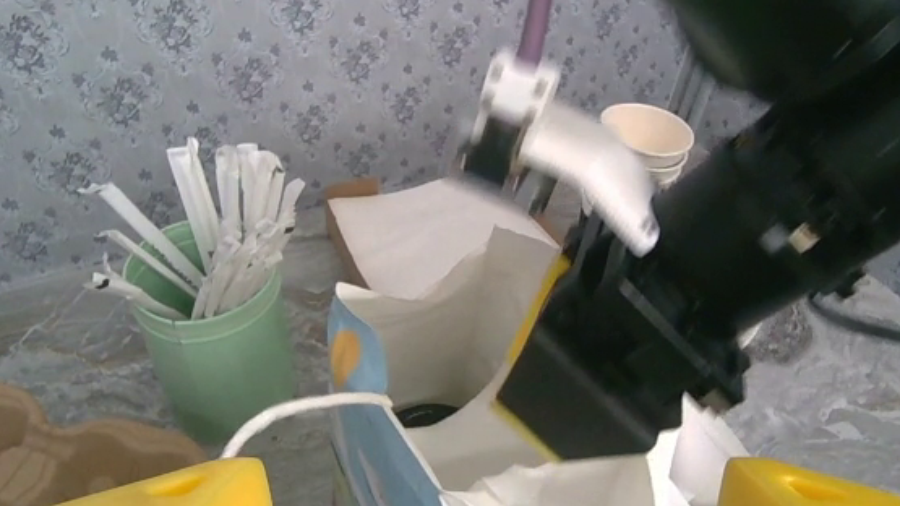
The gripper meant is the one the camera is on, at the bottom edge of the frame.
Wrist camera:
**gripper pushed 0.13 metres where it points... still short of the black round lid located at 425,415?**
yes

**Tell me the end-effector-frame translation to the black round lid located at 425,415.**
left 0.044 metres, down 0.211 metres and forward 0.270 metres

